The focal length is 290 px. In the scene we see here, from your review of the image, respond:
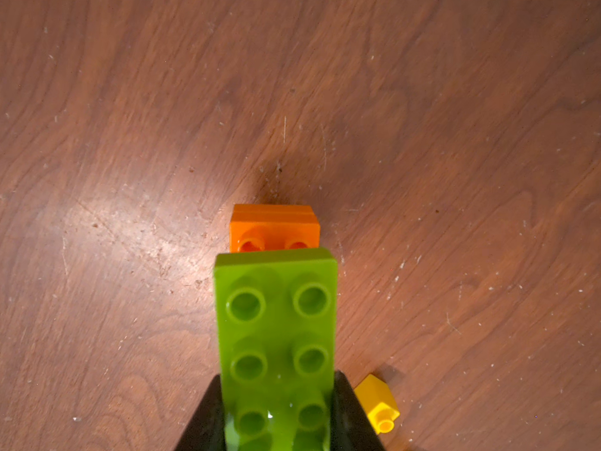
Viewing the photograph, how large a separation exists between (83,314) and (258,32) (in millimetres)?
155

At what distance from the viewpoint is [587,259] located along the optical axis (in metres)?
0.173

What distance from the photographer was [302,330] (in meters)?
0.077

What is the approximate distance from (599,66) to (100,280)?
253 millimetres

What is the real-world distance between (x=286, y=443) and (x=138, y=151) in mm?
119

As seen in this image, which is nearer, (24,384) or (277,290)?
(277,290)

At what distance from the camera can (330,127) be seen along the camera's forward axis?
0.131 meters

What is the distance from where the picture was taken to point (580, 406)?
21.6 cm

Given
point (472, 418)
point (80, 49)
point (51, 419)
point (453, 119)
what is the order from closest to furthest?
point (80, 49) < point (453, 119) < point (51, 419) < point (472, 418)

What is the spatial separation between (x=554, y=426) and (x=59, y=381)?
0.331 m

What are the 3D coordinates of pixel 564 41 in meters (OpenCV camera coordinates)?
(0.113, -0.074, 0.133)

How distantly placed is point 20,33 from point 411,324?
222mm

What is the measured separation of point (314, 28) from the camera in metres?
0.117

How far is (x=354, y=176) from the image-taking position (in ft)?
0.458

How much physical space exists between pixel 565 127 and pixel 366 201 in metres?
0.098

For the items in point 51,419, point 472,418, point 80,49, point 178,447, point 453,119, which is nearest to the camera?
point 178,447

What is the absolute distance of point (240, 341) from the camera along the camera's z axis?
0.247ft

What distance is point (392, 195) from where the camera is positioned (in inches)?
5.72

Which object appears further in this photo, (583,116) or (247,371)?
(583,116)

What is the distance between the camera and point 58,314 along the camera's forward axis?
0.145 m

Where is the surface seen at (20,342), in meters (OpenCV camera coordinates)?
(-0.153, 0.060, 0.148)

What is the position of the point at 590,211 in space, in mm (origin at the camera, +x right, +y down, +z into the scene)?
(152, -7, 163)

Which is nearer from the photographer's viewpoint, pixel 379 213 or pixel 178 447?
pixel 178 447
